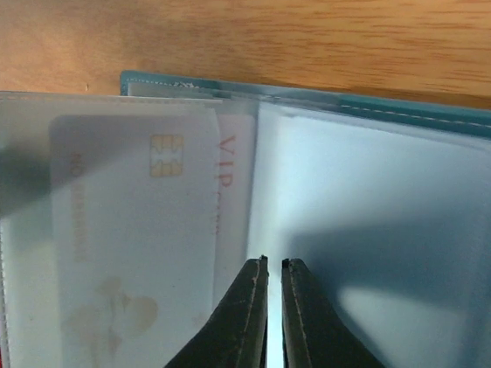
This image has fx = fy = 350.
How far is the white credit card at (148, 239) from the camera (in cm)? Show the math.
Actual size: about 4.0 cm
Opposite edges: (55, 243), (214, 237)
Size in pixels = sqrt((214 - 55)^2 + (243 - 237)^2) = 159 px
Depth = focal length * actual size / size in pixels = 350 * 4.0 / 159 = 8.8 cm
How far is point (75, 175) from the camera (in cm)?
7.4
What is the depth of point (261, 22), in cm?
10.6
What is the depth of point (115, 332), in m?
0.087
